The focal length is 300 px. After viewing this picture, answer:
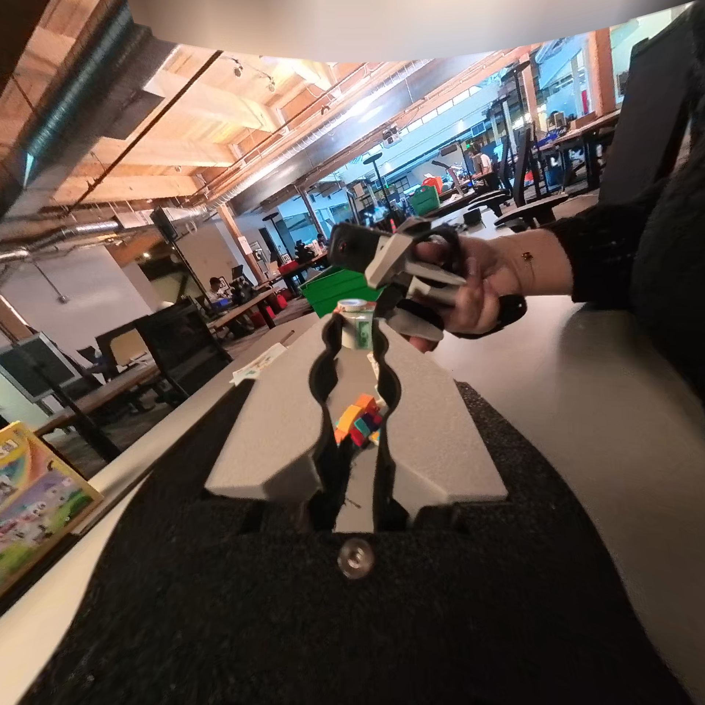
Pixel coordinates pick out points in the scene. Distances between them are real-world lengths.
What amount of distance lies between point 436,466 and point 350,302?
0.362 ft

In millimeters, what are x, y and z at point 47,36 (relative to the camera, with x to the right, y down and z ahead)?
(-2586, -2683, 2509)

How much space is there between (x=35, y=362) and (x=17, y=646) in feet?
6.446

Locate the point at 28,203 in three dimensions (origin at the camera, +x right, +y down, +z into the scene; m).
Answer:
(-3.522, -1.620, 3.218)

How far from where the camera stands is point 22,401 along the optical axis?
463.4 cm

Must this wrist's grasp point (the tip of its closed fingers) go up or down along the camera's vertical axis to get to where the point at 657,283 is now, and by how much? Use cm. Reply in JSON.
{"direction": "up", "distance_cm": 2.3}

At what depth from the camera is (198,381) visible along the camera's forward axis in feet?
7.074

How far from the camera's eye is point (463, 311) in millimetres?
253

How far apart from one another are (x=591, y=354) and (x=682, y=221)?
123 millimetres

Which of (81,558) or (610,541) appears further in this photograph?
(81,558)

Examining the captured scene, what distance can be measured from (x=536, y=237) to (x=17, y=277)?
724.7 cm

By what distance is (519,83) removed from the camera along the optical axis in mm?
4819

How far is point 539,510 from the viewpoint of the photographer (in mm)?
60

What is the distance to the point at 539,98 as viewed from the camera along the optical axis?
4.928m

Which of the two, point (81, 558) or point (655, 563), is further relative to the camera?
point (81, 558)

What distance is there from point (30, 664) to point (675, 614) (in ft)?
1.290

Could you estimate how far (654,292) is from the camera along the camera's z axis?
0.550 feet

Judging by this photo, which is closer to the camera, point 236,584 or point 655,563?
point 236,584

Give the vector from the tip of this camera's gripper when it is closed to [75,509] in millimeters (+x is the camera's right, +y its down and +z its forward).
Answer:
(-350, 214, 221)

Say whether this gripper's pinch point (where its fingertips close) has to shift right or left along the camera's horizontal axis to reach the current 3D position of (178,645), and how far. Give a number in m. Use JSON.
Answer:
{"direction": "left", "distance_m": 0.024}

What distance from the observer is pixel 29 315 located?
4.831 m

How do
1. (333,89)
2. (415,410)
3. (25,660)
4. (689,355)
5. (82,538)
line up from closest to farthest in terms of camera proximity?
(415,410)
(689,355)
(25,660)
(82,538)
(333,89)

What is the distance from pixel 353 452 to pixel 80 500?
38.2 cm

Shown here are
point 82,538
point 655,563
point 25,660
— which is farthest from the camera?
point 82,538

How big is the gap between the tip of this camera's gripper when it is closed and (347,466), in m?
0.154

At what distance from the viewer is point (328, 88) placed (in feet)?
16.090

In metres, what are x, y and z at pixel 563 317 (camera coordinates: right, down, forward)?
(0.221, -0.036, 0.310)
